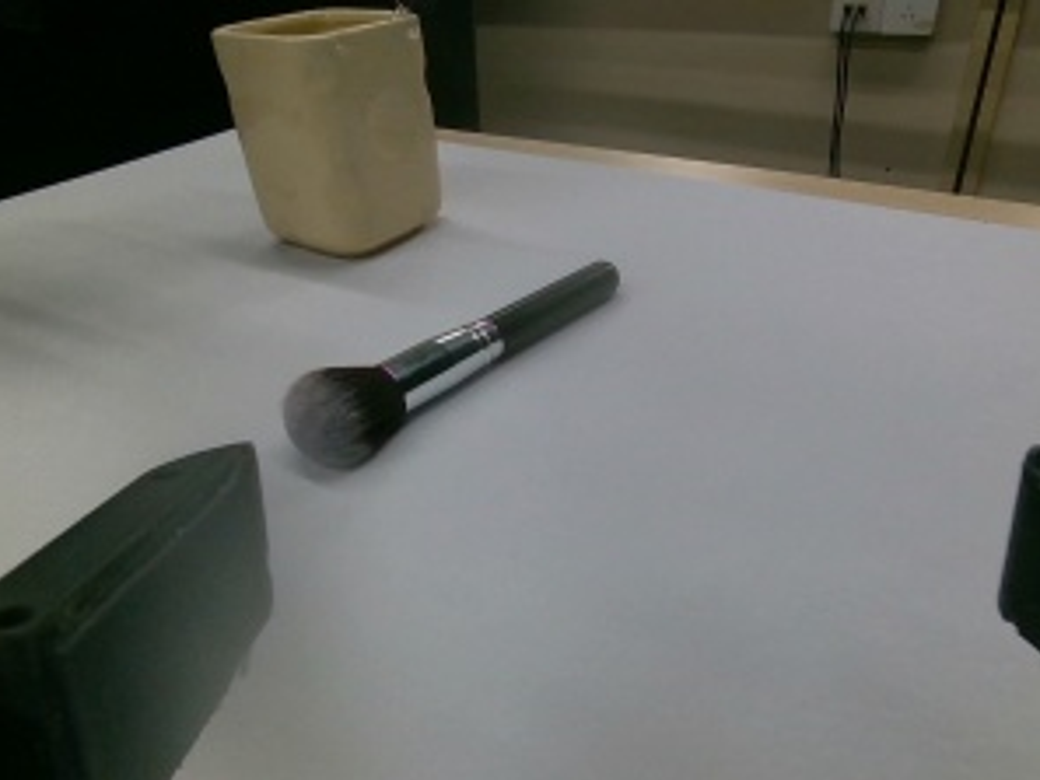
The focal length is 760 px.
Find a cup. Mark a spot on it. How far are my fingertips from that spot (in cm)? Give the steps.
Where the fingertips would meet: pixel (622, 462), depth ≈ 11.2 cm
Cup: pixel (323, 68), depth ≈ 34.4 cm
Forward = object depth - fingertip depth = 34.4 - 11.2 = 23.2 cm
Right of the fingertips ≈ -11.7 cm
Down from the fingertips ≈ -16.6 cm
Total distance = √(forward² + right² + down²) = √(23.2² + (-11.7)² + (-16.6)²) = 30.8 cm
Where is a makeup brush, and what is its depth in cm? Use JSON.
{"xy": [348, 403], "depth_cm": 24.9}
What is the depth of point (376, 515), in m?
0.236
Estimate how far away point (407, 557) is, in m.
0.220
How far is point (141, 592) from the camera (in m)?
0.066
